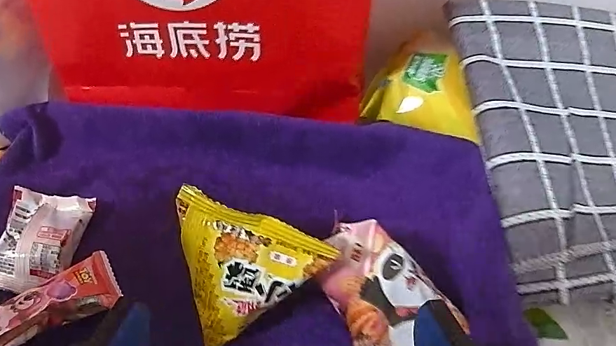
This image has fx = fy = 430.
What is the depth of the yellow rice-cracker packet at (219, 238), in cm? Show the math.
Physical span ≈ 6.5 cm
Endpoints: (180, 190), (274, 304)
Span in the image = √((274 - 180)² + (304 - 190)²) = 148 px
Depth = focal length · physical span / span in the image = 430 · 6.5 / 148 = 18.9 cm
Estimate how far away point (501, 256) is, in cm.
21.8
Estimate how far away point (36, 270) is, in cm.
23.2
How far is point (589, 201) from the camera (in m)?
0.23
